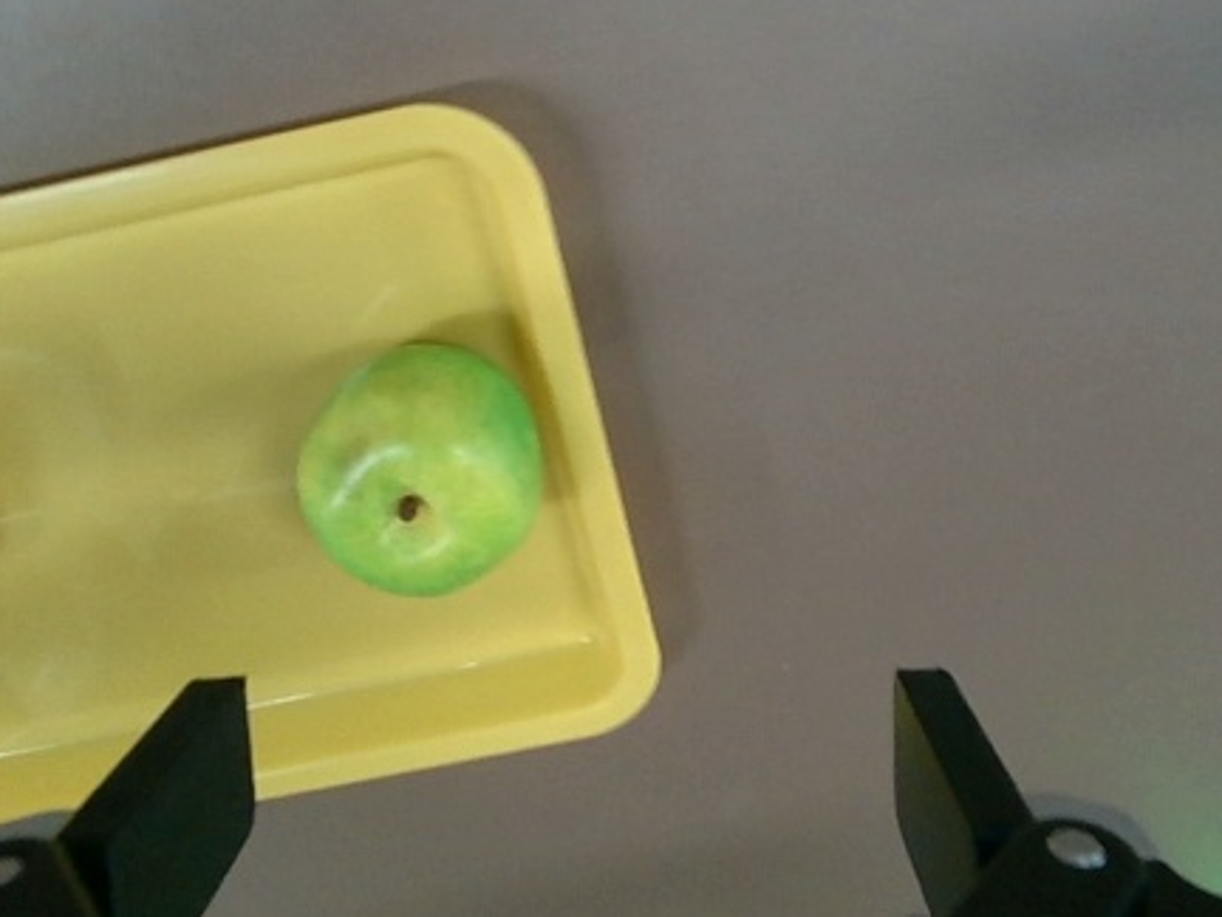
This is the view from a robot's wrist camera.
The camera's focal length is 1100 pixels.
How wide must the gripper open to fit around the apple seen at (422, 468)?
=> around 8.0 cm
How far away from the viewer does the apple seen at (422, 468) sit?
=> around 34.1 cm
